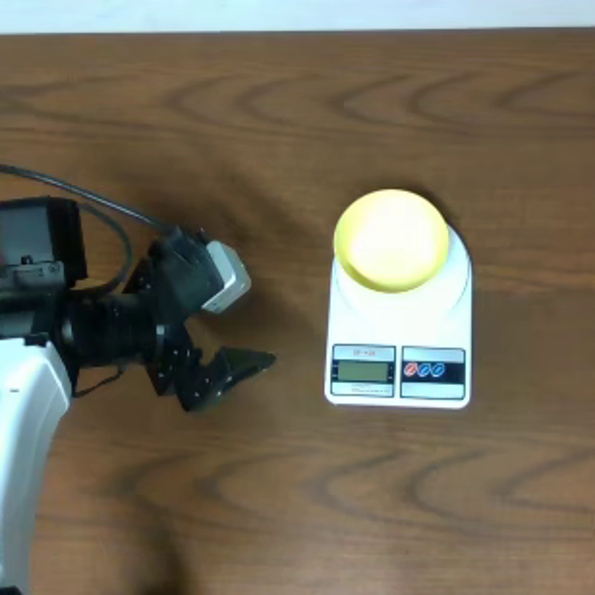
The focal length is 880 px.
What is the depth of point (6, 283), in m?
0.624
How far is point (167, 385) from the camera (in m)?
0.709
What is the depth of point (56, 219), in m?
0.644
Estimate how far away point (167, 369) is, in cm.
70.7
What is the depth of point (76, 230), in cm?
65.8
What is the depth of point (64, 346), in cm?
57.8
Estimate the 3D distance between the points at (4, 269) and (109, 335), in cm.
8.8
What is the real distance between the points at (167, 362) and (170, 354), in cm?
0.9
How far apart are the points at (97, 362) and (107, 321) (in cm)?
3.4
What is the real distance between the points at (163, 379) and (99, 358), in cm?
6.0
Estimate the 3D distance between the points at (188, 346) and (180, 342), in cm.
0.8
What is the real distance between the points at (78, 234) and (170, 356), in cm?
11.7
